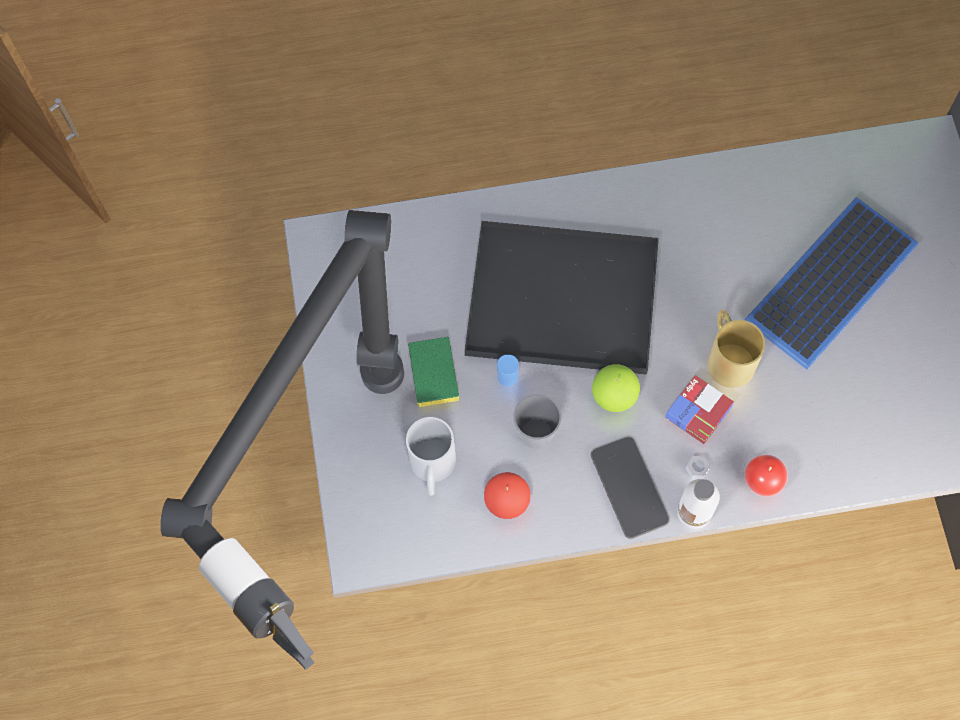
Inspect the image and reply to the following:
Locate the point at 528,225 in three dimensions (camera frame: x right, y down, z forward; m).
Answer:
(0.082, -0.227, 2.483)

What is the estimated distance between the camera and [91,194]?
3.114 m

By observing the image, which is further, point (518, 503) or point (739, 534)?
point (739, 534)

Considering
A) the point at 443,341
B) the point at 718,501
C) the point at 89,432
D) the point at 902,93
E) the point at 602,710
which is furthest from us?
the point at 902,93

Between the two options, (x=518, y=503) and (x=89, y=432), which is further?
(x=89, y=432)

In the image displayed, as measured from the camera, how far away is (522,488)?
7.455 ft

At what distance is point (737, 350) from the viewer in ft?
7.907

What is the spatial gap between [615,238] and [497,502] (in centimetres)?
51.9

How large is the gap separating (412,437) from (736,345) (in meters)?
0.557

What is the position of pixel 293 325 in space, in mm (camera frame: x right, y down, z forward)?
(-259, -48, 2045)

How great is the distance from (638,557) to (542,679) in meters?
0.310

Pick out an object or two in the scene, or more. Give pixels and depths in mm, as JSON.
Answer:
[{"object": "tray", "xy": [562, 296], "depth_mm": 2452}, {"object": "box", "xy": [699, 409], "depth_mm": 2349}]

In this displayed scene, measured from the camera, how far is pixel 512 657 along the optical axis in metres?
2.878

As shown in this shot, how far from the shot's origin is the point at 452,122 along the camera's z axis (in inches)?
130.58

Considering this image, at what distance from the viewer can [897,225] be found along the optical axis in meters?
2.492

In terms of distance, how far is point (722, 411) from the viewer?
2347 mm

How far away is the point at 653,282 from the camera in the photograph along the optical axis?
2441mm

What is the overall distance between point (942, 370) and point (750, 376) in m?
0.318
